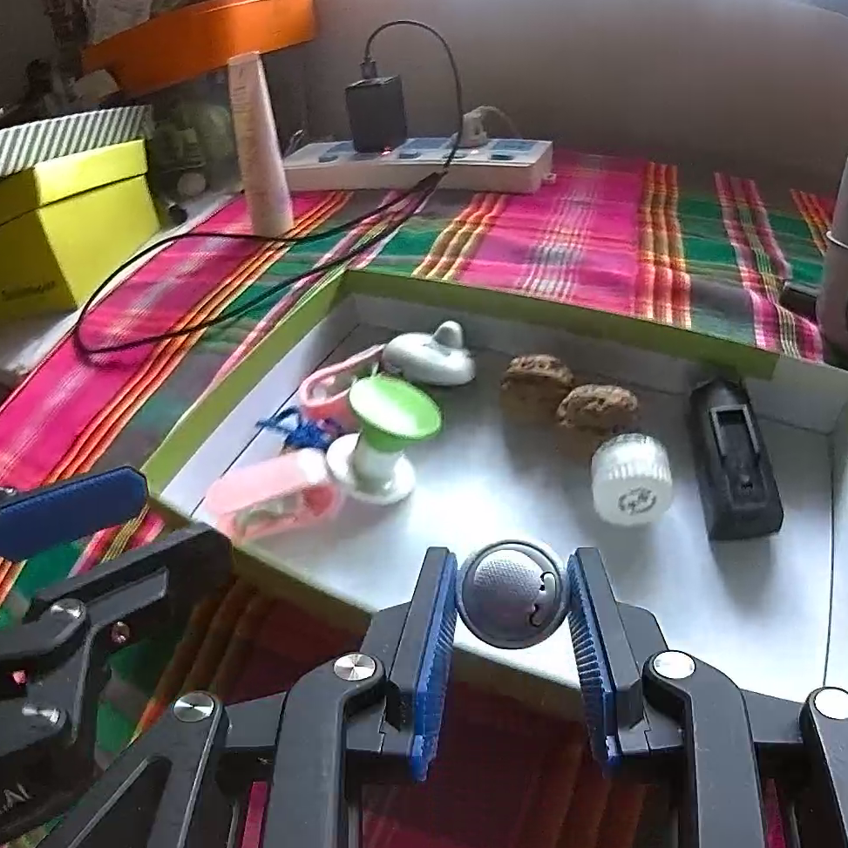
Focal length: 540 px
Input: Which way, closer to the camera or farther from it, must the white cap at <633, 488> be carried to arrive at the power strip?
A. farther
B. closer
Output: A
Input: Using the white cap at <633, 488> as the origin, is the power strip up or down along the image's vertical axis?
A. up
B. down
Output: A
Input: Which way across the photo must the power strip be dragged so that it reaches the white cap at <633, 488>? Select right or left.
A. left
B. right
Output: B
Input: Can you confirm whether the white cap at <633, 488> is narrower than 4 cm?
A. Yes
B. No
Output: A
